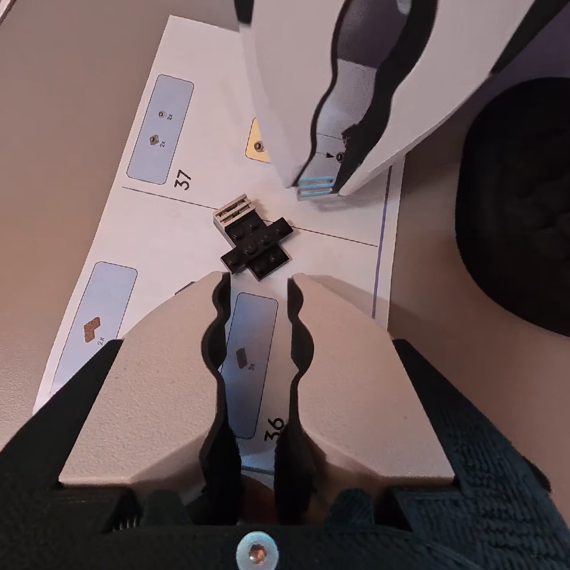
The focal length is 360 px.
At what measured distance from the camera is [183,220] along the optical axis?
0.155 meters

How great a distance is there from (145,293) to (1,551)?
0.336 ft

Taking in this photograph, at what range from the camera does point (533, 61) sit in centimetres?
21.6

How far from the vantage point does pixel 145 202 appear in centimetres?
15.4

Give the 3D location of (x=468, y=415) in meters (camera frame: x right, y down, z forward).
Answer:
(0.037, 0.027, 0.075)

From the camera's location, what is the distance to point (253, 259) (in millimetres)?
151

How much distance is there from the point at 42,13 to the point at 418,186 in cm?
19.5

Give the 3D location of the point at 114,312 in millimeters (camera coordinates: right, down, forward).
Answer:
(-68, 11, 139)

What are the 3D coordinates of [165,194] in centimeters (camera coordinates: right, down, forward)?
(-5.2, -3.9, 15.7)

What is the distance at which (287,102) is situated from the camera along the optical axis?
0.354ft

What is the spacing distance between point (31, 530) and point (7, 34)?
0.210 m

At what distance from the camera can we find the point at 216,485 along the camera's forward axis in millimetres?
127

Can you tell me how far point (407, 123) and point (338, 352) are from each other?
0.242ft

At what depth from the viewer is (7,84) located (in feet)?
0.519

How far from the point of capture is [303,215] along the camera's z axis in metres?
0.165

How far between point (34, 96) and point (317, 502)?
207 mm

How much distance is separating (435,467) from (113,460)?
57 mm

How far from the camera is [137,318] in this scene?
0.140 meters
